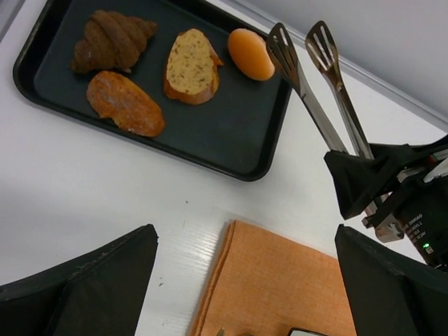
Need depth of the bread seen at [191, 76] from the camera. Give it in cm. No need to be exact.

44 centimetres from the camera.

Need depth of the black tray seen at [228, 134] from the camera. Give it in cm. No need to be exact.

48 centimetres from the camera.

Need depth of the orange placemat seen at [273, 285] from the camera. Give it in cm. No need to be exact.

46 centimetres from the camera.

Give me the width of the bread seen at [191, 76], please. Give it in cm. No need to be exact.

Something like 7 centimetres.

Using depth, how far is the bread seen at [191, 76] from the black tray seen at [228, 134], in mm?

That's roughly 97 millimetres.

